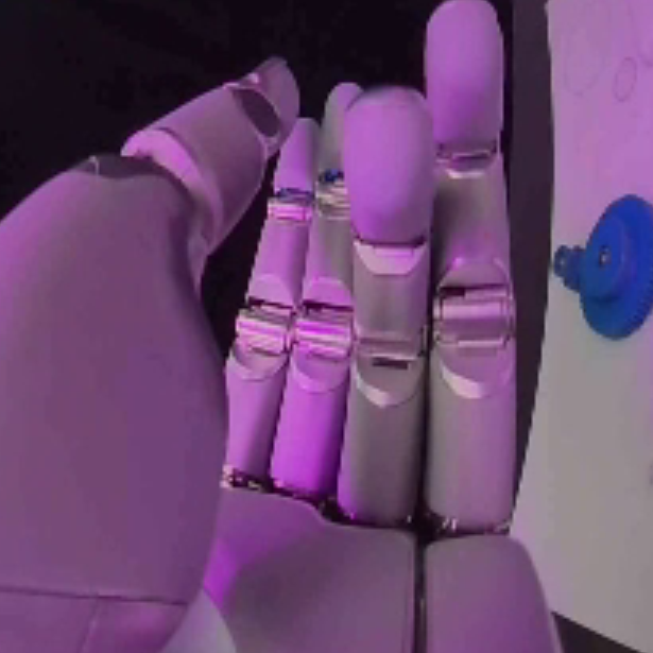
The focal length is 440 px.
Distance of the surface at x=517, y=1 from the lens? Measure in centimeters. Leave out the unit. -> 47.1
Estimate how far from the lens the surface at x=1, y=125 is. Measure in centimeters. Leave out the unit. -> 66.7
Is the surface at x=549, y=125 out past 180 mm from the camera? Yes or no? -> yes
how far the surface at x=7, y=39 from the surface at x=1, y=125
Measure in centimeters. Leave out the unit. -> 20.3
